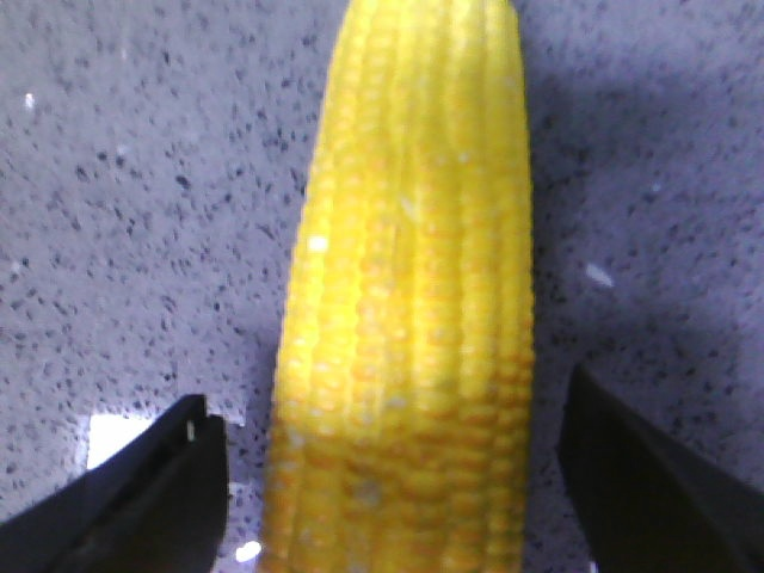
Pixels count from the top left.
- Please report the distance between the lens and the corn seen at 396,476.
(A) 0.054m
(B) 0.099m
- B
